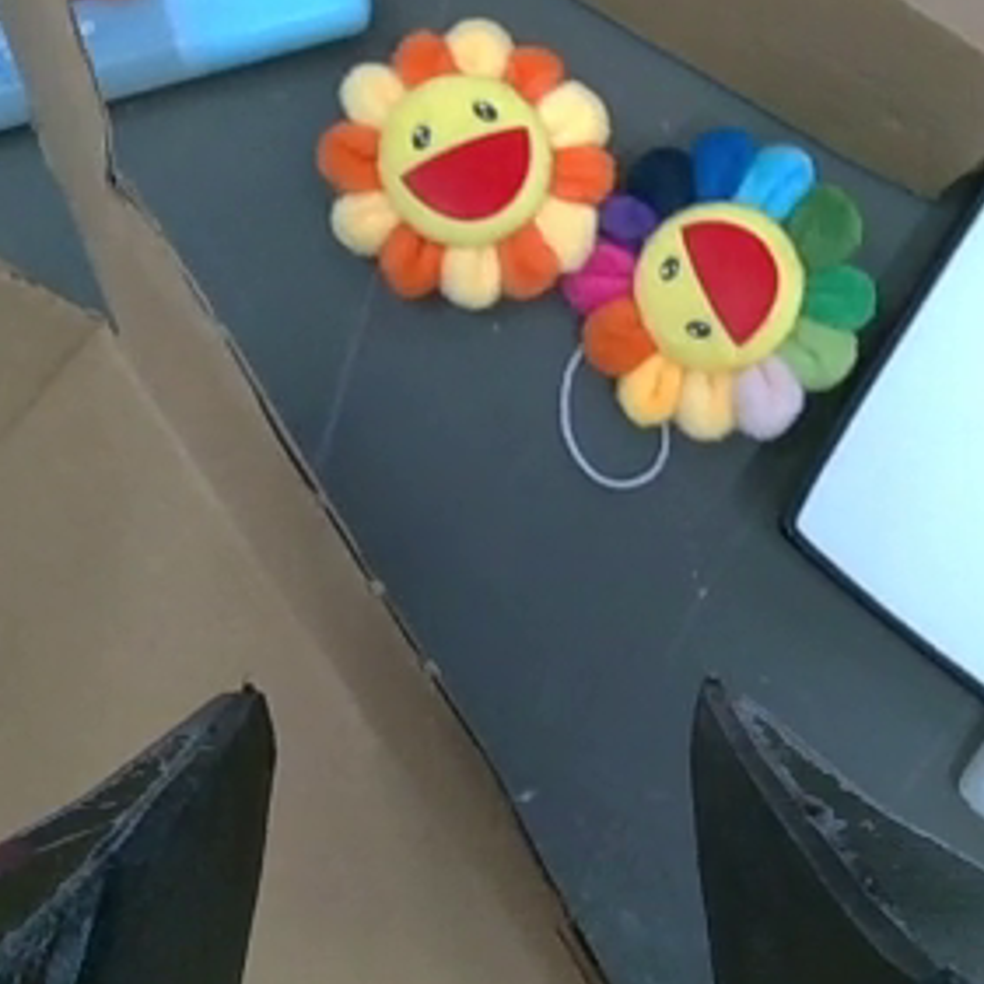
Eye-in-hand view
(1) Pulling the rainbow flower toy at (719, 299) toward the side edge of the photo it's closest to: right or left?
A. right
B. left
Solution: A.
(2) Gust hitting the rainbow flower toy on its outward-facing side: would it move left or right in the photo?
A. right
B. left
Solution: B.
